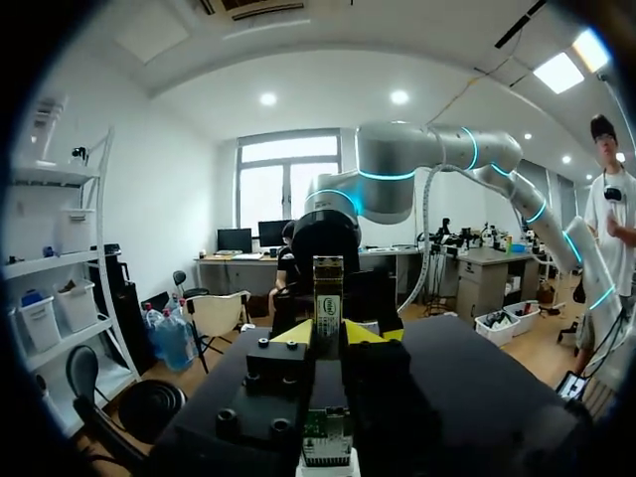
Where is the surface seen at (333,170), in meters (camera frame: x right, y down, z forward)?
(0.088, -1.101, 3.043)

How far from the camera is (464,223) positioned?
8.776 ft

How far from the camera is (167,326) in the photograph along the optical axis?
45.68 inches

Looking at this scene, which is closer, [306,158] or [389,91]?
[389,91]

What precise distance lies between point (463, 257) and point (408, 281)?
1125mm

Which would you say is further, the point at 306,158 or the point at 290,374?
the point at 306,158

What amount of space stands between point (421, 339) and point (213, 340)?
172.7 centimetres

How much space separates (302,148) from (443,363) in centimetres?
325.3

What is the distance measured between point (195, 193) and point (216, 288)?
4.691 ft

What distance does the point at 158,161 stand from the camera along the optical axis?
165.0cm

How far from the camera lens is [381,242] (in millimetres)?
2914

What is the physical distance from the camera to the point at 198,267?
2373 mm

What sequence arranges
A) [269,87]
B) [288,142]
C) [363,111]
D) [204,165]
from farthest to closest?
[288,142]
[204,165]
[363,111]
[269,87]

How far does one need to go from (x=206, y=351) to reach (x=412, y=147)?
6.662 feet

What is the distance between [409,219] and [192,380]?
10.422ft

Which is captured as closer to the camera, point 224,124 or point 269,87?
point 269,87

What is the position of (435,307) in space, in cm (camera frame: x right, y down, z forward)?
(135.7, 81.1, 228.8)

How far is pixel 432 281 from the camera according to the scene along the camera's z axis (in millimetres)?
2400

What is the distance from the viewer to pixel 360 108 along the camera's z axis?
2.316 meters

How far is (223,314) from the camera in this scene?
1.208 metres

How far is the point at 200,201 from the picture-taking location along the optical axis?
2.565 metres

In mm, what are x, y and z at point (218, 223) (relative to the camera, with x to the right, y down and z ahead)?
(-1780, -324, 3063)

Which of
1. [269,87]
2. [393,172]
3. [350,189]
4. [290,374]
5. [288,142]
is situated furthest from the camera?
[288,142]
